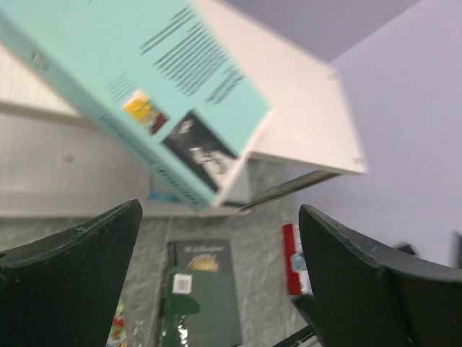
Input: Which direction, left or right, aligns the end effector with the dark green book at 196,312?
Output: Pretty sure it's left.
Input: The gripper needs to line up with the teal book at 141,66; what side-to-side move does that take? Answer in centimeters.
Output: Should be 5.9 cm to the left.
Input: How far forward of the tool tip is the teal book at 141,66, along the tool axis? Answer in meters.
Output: Still 0.106 m.
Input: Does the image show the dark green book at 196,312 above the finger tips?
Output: Nope.
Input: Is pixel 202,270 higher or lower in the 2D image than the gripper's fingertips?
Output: In the 2D image, pixel 202,270 appears lower than the gripper's fingertips.
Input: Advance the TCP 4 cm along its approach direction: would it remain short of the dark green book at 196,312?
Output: Yep.
